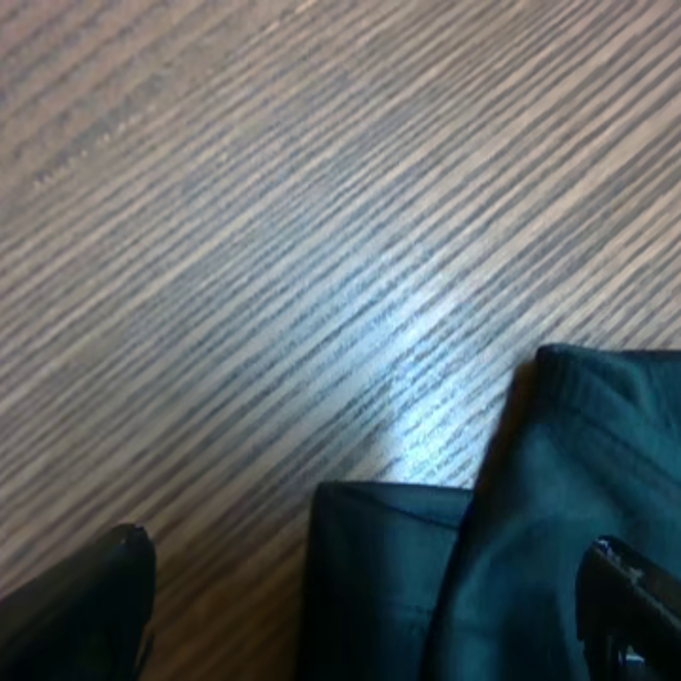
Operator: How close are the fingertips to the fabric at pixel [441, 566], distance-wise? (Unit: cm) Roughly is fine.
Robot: About 3 cm.
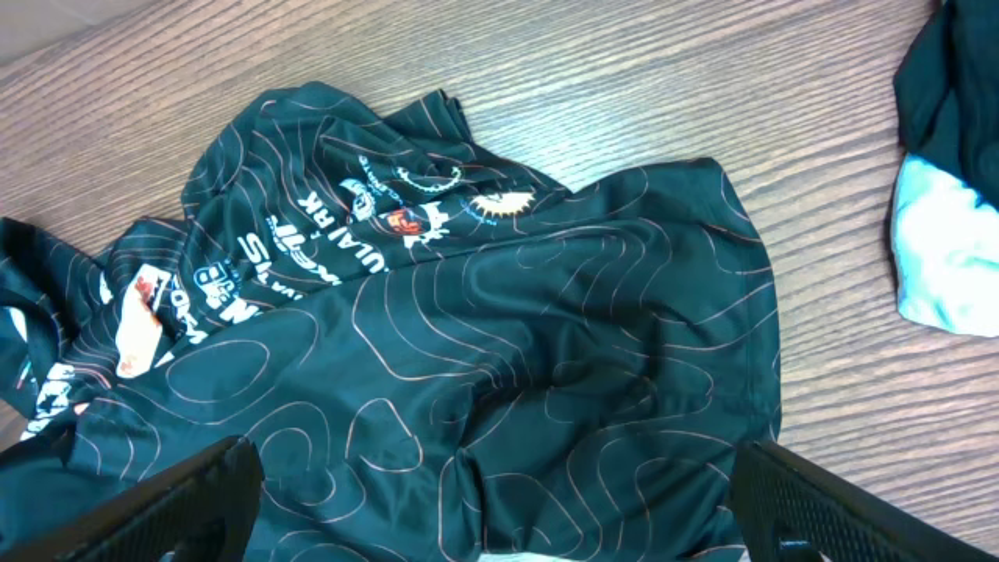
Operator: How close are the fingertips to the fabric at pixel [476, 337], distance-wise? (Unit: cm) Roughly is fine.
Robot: About 22 cm.
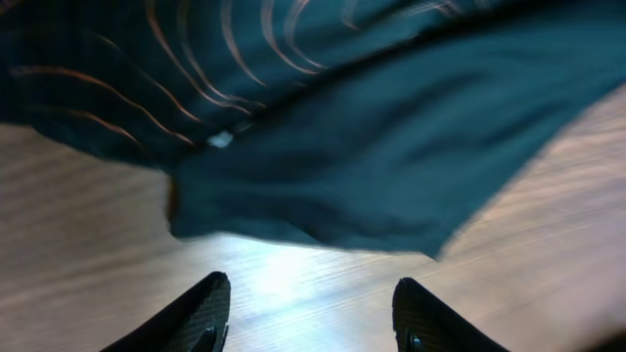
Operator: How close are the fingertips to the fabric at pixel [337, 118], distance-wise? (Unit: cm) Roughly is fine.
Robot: About 7 cm.
